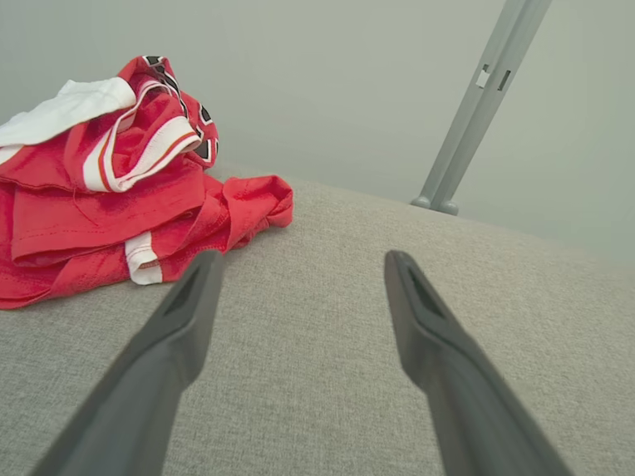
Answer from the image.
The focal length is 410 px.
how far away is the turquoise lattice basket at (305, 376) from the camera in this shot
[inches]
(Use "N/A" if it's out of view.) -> N/A
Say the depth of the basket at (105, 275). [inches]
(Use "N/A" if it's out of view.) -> N/A
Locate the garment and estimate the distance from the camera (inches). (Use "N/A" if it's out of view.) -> (73, 196), 9 inches
